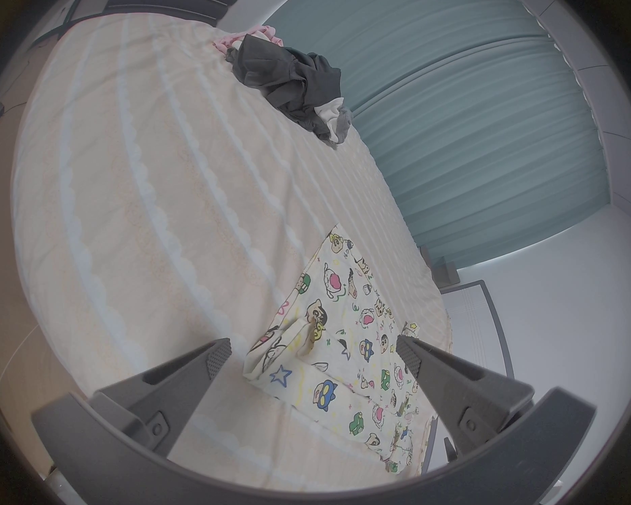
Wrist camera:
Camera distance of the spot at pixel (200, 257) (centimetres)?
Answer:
15.2 centimeters
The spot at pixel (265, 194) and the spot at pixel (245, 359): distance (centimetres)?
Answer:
21.4 centimeters
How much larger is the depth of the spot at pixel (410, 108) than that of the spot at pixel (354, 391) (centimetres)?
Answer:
80.2 centimeters
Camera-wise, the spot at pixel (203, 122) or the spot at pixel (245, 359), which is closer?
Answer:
the spot at pixel (245, 359)
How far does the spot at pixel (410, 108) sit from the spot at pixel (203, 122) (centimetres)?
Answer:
154.9 centimeters
